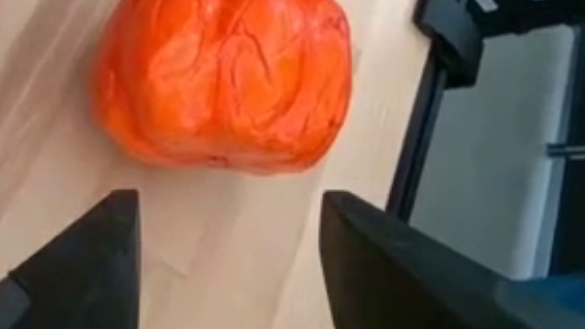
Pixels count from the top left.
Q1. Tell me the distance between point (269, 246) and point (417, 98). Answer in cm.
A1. 12.5 cm

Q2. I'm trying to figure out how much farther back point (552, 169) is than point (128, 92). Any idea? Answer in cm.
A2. 219.8 cm

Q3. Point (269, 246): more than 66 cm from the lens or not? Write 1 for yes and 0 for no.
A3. 0

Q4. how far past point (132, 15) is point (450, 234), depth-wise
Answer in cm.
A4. 176.6 cm

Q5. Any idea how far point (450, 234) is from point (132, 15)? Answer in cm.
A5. 183.7 cm

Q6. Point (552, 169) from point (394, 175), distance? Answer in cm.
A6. 218.5 cm

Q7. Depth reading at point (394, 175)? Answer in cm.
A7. 33.1 cm

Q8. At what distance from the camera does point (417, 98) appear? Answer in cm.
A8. 34.9 cm

